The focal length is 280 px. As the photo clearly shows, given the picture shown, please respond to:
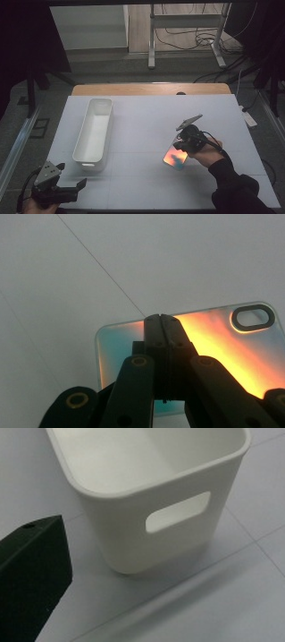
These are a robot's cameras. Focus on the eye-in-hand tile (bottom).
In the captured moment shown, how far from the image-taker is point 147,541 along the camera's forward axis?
0.560 feet

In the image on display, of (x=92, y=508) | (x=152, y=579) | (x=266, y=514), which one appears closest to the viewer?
(x=92, y=508)

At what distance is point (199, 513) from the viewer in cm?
17.0

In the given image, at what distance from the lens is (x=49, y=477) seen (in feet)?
0.88

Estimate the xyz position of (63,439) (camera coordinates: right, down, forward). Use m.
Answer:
(-0.076, -0.095, 0.296)

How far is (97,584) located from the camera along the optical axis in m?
0.21

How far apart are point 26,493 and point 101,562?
9.9cm

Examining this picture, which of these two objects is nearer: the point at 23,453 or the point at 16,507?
the point at 16,507

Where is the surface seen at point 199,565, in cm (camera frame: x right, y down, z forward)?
(4.3, 2.3, 20.9)

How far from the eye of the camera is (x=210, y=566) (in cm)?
20.7

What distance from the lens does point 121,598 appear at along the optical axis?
0.650ft

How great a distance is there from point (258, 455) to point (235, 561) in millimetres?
127

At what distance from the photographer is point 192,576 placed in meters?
0.20

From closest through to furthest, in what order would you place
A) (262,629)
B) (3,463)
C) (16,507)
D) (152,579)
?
(262,629) < (152,579) < (16,507) < (3,463)

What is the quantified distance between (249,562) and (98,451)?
177 millimetres

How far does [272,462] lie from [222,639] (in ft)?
0.61

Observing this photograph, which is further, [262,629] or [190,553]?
[190,553]

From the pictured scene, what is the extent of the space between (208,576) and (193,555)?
0.83 inches

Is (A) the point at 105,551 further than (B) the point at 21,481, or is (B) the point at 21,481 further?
(B) the point at 21,481

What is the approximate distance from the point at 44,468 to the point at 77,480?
0.04 m

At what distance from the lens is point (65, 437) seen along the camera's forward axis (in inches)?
11.69

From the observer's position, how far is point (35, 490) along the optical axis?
26.1cm

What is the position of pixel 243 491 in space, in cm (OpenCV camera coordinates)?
(9.2, -3.9, 24.7)
